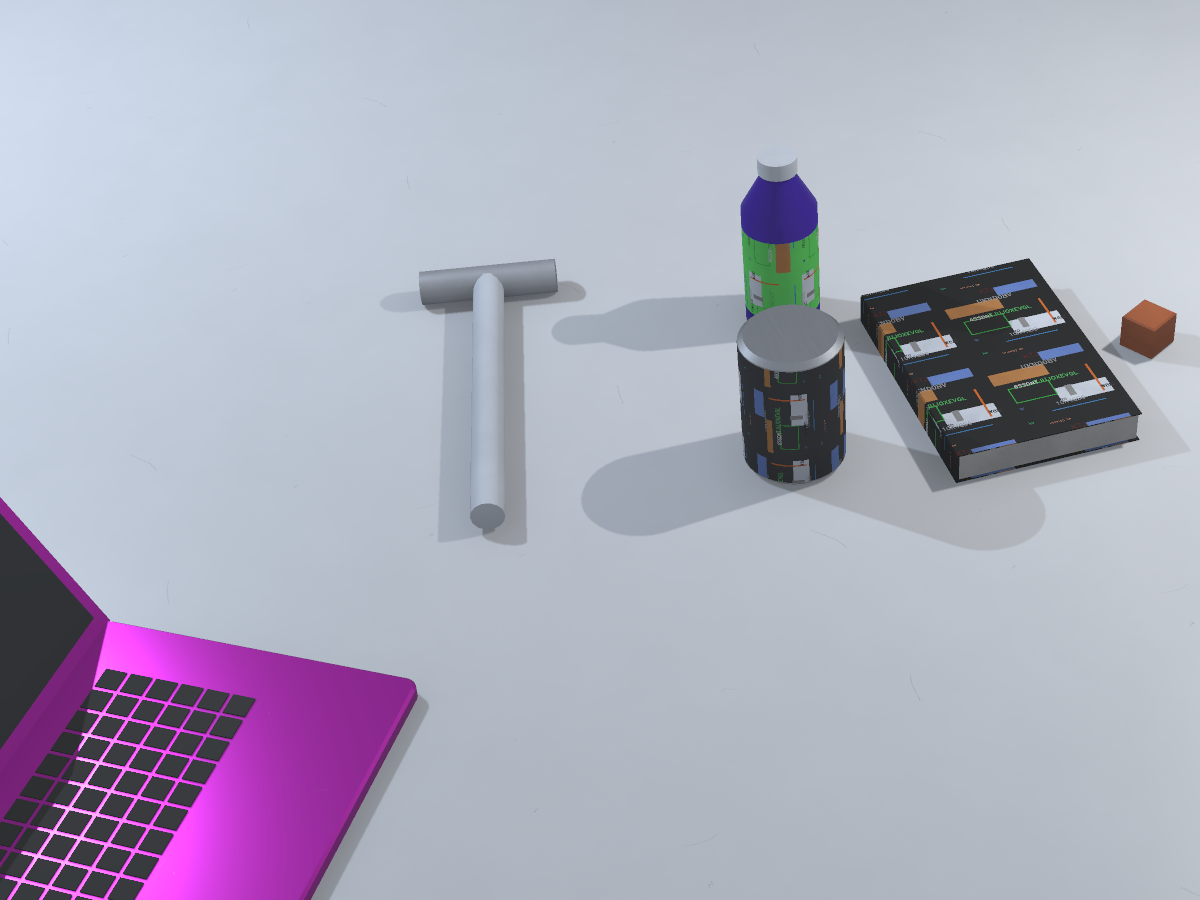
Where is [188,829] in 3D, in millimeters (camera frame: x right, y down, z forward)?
(-251, 231, 1245)

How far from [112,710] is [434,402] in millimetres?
366

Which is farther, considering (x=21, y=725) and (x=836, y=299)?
(x=836, y=299)

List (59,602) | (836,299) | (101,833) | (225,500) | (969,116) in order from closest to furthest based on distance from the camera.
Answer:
(101,833) → (59,602) → (225,500) → (836,299) → (969,116)

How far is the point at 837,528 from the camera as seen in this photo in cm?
141.4

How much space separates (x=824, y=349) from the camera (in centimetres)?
138.9

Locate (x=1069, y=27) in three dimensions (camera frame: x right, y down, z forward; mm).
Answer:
(438, -394, 1902)

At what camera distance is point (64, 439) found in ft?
5.142

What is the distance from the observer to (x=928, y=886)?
3.866ft

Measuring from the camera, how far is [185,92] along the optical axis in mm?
1959

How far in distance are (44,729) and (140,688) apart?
2.58 inches

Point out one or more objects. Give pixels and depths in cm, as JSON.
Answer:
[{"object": "bottle", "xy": [779, 235], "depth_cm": 152.2}, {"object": "hammer", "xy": [488, 364], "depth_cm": 154.9}]

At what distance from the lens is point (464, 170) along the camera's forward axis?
1.808m

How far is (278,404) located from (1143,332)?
65.6 cm

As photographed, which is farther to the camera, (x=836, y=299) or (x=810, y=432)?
(x=836, y=299)

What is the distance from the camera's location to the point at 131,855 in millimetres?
1234

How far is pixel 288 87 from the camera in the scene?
194.8cm

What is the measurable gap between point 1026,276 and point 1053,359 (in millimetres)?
105
